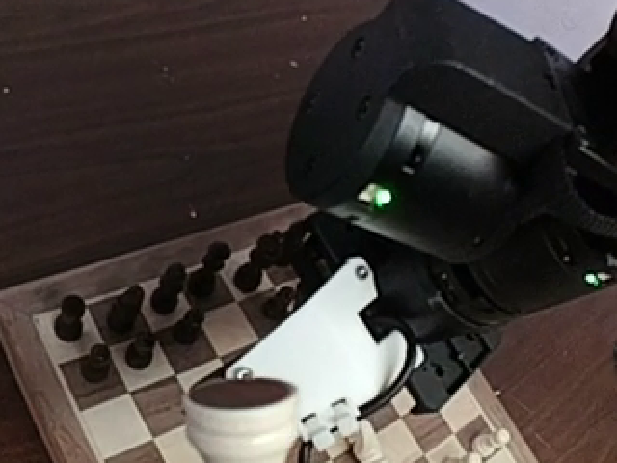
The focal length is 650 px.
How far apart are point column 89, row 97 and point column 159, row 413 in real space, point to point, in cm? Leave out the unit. 27.0
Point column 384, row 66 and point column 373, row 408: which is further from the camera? point column 373, row 408
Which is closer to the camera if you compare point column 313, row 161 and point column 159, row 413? point column 313, row 161
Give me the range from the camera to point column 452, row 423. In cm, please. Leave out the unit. 42.7
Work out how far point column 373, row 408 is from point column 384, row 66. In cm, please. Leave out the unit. 14.2
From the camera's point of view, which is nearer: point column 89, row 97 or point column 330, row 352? point column 330, row 352
